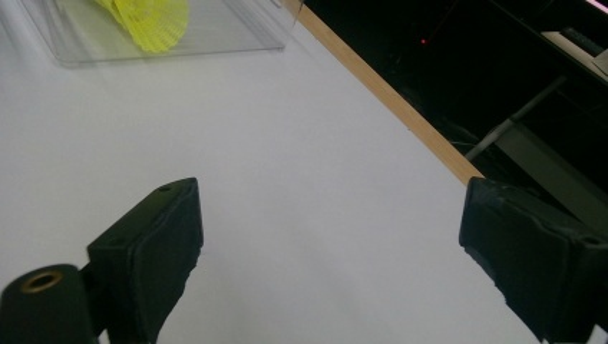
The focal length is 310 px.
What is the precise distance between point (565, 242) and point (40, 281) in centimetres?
10.1

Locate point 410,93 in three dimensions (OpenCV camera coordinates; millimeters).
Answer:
(676, -496, 1941)

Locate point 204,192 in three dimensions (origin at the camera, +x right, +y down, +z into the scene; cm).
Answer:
(-7.4, 1.5, 23.3)

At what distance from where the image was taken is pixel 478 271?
0.30m

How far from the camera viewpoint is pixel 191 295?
186mm

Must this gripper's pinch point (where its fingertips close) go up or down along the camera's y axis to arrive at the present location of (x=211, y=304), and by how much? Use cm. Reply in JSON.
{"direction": "down", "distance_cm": 7.1}

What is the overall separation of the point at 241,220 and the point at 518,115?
1.57 metres

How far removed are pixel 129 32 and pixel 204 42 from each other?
7.4 cm

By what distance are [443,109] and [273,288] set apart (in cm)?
177.1

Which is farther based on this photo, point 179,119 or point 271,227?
point 179,119

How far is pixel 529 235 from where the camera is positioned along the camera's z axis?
0.07 metres

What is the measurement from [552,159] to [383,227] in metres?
1.46

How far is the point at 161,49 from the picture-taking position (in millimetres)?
297

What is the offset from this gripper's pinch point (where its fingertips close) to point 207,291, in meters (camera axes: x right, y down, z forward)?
(-0.068, 0.065, 0.079)

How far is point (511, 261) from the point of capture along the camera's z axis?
2.96 inches

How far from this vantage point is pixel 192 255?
8.5 cm

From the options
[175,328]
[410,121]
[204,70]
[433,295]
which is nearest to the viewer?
[175,328]

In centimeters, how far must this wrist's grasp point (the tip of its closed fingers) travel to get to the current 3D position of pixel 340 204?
17.1

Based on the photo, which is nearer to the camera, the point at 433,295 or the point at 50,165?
the point at 50,165

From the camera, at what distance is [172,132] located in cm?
25.7

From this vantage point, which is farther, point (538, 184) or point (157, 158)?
point (538, 184)

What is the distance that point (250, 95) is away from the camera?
326 millimetres

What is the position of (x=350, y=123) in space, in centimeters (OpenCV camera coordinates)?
(5.6, -5.8, 36.5)

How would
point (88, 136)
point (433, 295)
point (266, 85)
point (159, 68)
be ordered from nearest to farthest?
1. point (88, 136)
2. point (433, 295)
3. point (159, 68)
4. point (266, 85)

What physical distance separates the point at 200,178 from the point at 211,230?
4.5cm

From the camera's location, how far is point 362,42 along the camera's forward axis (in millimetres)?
1607

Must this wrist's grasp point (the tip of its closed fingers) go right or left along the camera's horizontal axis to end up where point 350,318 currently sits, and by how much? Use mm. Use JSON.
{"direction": "right", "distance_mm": 25}
